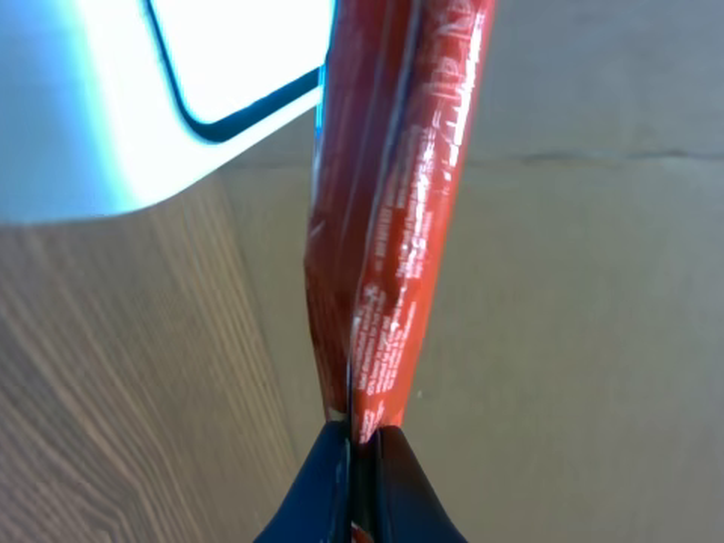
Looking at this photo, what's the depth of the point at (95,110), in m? Approximately 0.113 m.
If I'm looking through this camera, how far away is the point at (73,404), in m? I'd say 0.174 m.
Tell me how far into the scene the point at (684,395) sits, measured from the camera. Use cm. Its depth is about 35.0 cm.
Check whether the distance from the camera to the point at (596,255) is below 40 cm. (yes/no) yes
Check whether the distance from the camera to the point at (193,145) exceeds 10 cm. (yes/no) yes
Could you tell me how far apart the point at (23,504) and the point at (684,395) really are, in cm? It comes to 39.4 cm.
